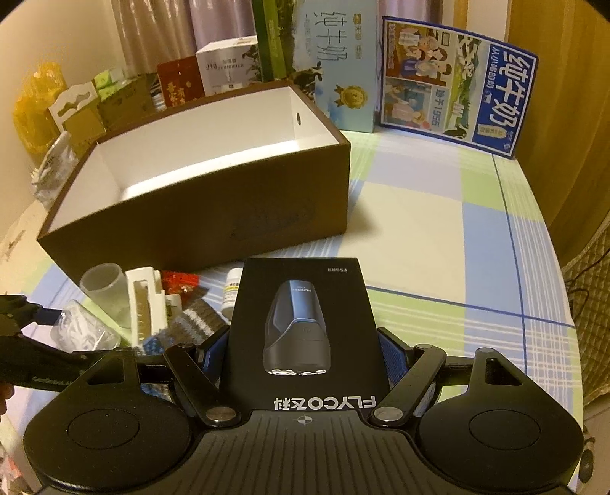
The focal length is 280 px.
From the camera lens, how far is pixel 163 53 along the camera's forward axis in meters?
1.235

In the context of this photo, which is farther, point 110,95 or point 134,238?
point 110,95

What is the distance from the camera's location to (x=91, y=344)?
20.9 cm

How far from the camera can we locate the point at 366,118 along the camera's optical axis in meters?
0.463

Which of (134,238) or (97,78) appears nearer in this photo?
(134,238)

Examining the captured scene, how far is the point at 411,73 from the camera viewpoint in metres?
0.392

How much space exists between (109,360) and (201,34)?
168.0 cm

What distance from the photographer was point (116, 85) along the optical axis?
95.6cm

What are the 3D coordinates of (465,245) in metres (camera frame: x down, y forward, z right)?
(-0.021, 0.306, 0.194)

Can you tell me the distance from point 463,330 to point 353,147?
345 millimetres

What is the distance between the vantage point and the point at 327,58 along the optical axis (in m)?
0.384

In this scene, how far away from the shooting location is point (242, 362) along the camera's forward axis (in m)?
0.110

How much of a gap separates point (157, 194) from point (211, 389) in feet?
0.678

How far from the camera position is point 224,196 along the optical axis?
0.803ft

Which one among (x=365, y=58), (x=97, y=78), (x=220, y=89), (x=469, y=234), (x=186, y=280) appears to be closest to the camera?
(x=186, y=280)

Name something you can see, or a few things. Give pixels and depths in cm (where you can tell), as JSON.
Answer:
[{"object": "checked cloth", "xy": [438, 243], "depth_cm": 31.2}, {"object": "brown box", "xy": [198, 198], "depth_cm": 23.7}, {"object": "black shaver box", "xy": [305, 327]}, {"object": "red packet", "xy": [178, 280], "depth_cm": 27.8}, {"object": "floss case", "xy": [81, 329], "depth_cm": 21.8}]

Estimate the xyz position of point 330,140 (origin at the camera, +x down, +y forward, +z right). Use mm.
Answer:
(-128, 279, 27)

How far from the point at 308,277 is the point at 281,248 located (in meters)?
0.171
